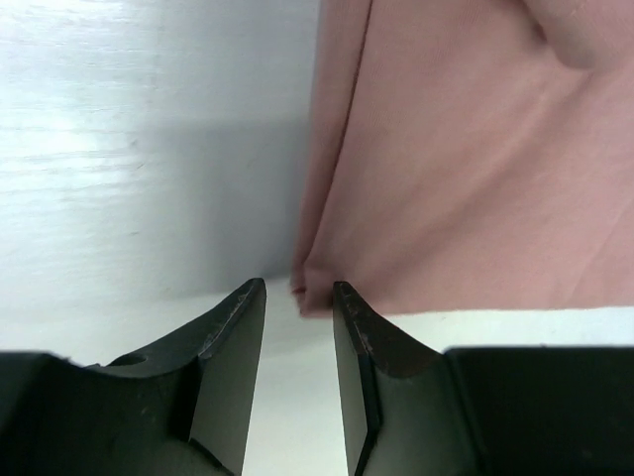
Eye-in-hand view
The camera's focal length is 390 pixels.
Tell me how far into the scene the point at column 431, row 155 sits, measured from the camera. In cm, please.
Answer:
14.2
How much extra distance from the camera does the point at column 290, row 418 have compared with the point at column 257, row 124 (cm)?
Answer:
9.3
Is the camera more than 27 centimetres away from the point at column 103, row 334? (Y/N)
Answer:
N
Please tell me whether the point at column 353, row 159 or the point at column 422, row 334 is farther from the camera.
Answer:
point at column 422, row 334
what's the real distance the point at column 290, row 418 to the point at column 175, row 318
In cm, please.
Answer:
9.8
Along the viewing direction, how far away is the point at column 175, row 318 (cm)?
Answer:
15.9
